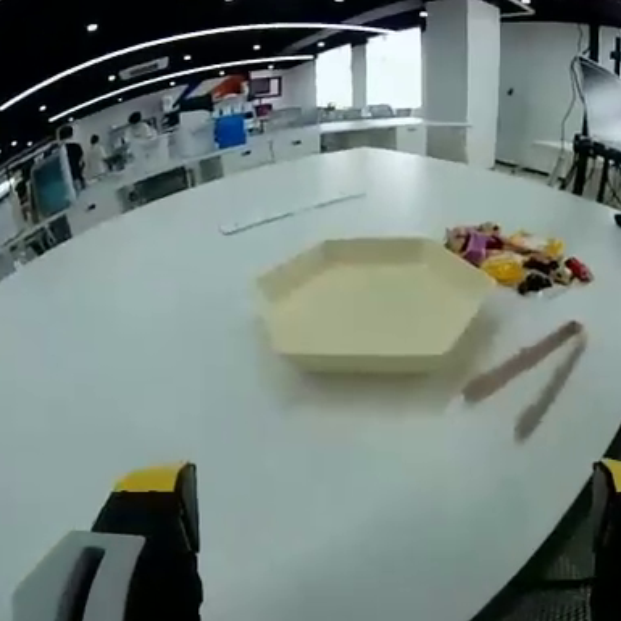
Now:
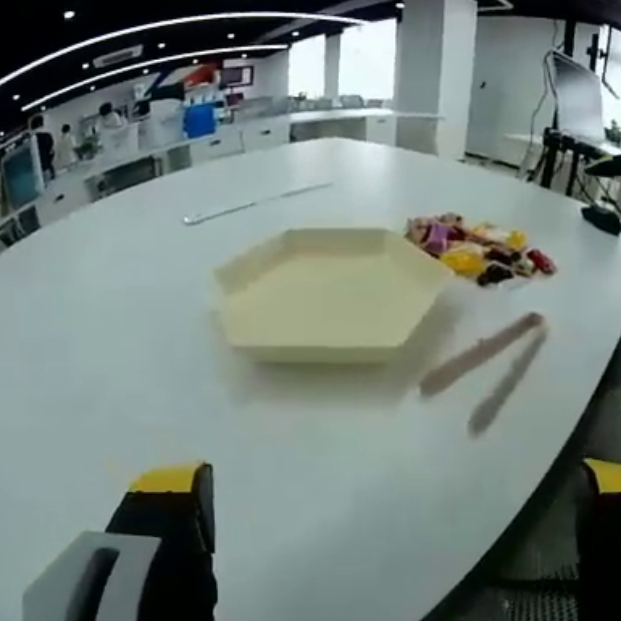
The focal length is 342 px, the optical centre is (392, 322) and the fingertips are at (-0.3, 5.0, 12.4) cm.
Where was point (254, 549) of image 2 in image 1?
[283, 553]
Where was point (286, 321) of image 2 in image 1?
[330, 329]
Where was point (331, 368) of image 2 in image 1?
[375, 376]
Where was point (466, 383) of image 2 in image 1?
[509, 391]
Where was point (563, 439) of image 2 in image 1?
[604, 447]
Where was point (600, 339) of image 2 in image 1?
out of view
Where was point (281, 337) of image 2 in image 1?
[325, 345]
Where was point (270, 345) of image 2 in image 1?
[316, 353]
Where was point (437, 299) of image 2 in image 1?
[480, 308]
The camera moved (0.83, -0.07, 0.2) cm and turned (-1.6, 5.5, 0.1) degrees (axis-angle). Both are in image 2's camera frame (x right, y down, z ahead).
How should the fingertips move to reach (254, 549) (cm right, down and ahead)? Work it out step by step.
Same point in image 1: (283, 553)
Lens distortion: too large to triangulate
Estimated depth ≈ 13.8 cm
Right of the camera ≈ -7.2 cm
Down from the camera ≈ 11.8 cm
Offset = (right, down, depth) − fingertips = (-7.2, 11.8, 13.8) − (-0.3, 5.0, 12.4) = (-6.9, 6.8, 1.4) cm
Between the fingers? no
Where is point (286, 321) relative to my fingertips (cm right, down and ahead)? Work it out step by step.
Same point in image 1: (330, 329)
Lens distortion: small
Corrected for the turn = (330, 329) rotated by (1.6, -5.5, -0.1) degrees = (295, 320)
Parallax in x = 295 − 286 = 9 px, too small to triangulate
Estimated depth ≈ 28.1 cm
Right of the camera ≈ -9.0 cm
Down from the camera ≈ 0.0 cm
Offset = (right, down, depth) − fingertips = (-9.0, 0.0, 28.1) − (-0.3, 5.0, 12.4) = (-8.7, -5.0, 15.7) cm
Between the fingers? no
